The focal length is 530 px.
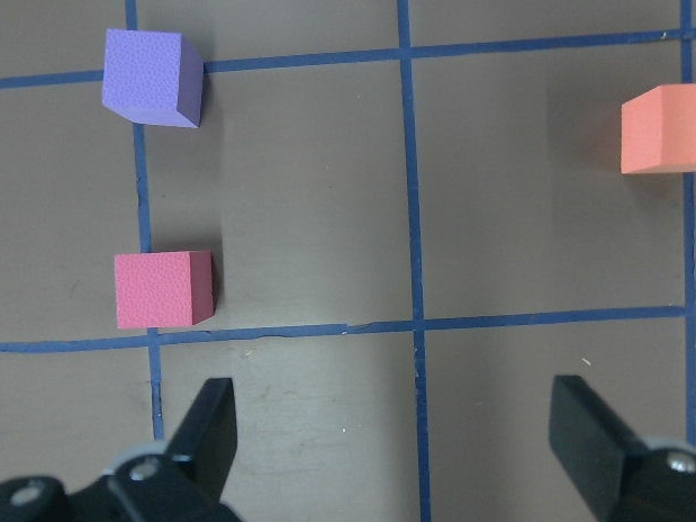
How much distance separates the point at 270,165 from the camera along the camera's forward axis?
18.35 inches

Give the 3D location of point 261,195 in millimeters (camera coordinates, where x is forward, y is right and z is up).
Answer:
(468, -77, 58)

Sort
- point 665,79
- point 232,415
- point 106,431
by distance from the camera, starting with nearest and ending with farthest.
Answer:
point 232,415 < point 665,79 < point 106,431

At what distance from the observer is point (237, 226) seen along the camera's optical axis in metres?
0.470

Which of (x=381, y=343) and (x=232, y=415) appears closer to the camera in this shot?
(x=232, y=415)

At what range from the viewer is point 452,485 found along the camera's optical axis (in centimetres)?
47.6

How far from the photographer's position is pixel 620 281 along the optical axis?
0.461 m

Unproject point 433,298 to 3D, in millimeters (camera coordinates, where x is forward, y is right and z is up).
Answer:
(467, 76, -34)

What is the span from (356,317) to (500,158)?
0.189 m

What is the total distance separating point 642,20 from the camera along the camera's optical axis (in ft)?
1.473

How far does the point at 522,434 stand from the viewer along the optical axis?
471 mm

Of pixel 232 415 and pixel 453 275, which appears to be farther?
pixel 453 275

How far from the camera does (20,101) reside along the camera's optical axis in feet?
1.542

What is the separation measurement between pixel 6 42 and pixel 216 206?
0.237 meters

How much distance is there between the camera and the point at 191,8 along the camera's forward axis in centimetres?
46.1

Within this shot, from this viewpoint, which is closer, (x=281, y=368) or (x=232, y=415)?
(x=232, y=415)

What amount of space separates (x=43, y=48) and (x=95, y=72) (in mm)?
51

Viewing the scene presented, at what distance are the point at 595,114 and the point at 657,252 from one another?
133 mm

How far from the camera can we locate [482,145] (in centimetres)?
45.9

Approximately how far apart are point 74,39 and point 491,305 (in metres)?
0.438

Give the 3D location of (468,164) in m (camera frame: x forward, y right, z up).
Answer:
(0.460, 0.106, 0.084)

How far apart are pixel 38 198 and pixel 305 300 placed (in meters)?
0.256

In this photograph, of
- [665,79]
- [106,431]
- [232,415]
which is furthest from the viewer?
[106,431]
